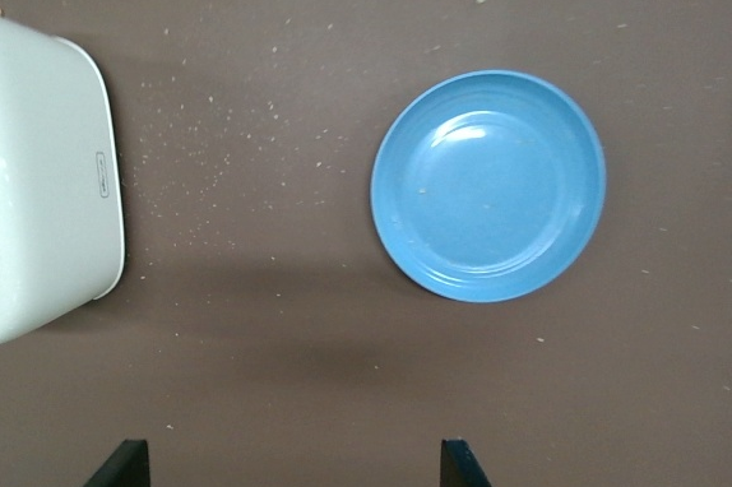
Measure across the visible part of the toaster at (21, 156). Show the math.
Actual span ≈ 20.7 cm
Opposite edges: (21, 26), (21, 334)
Span in pixels = 334 - 26 = 308 px
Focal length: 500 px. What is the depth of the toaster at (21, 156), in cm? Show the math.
Depth = focal length × actual span / span in pixels = 500 × 20.7 / 308 = 33.6 cm
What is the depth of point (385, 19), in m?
0.419
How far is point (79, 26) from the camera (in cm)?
42.5
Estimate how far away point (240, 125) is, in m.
0.440
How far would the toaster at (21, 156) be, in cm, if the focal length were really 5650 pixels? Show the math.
Depth = focal length × actual span / span in pixels = 5650 × 20.7 / 308 = 379.7 cm
